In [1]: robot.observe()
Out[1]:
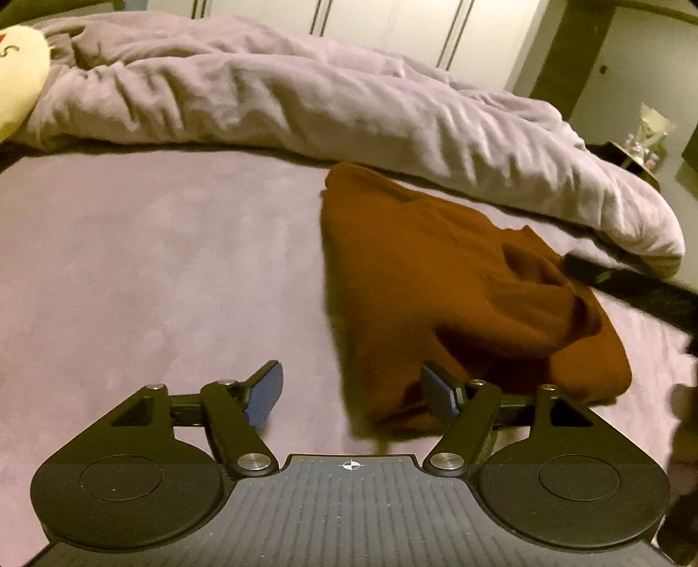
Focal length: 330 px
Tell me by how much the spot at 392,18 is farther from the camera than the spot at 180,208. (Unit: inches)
45.2 inches

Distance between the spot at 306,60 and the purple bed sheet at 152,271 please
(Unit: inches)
14.0 inches

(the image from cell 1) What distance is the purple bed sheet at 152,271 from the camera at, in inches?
9.0 inches

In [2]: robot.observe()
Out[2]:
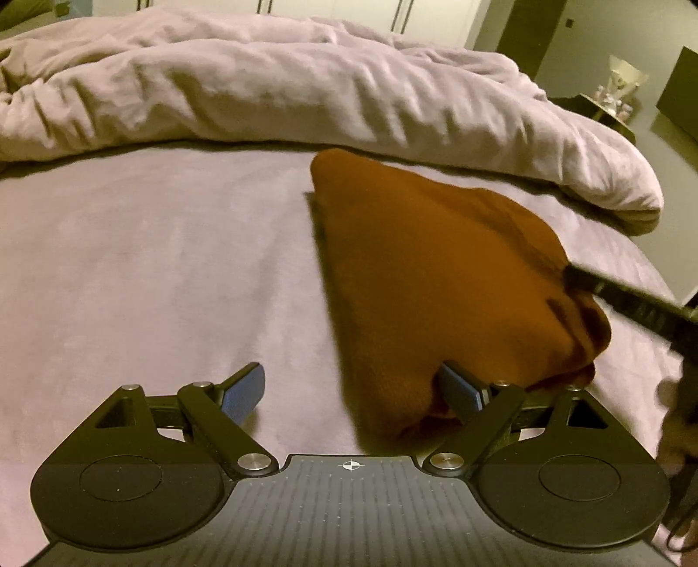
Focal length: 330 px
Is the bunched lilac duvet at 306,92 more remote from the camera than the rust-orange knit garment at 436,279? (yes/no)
yes

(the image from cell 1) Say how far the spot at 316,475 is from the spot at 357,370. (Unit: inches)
6.4 inches

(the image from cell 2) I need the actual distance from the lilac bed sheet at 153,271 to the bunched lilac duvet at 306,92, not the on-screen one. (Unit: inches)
10.2 inches

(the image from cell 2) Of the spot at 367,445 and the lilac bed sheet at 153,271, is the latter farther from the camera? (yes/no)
yes

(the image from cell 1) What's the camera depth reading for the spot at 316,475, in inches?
2.3 inches

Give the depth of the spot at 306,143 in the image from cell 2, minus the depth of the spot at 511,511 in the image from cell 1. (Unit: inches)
13.7 inches

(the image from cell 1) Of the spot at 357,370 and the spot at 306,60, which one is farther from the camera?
the spot at 306,60

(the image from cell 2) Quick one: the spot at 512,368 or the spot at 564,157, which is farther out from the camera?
the spot at 564,157

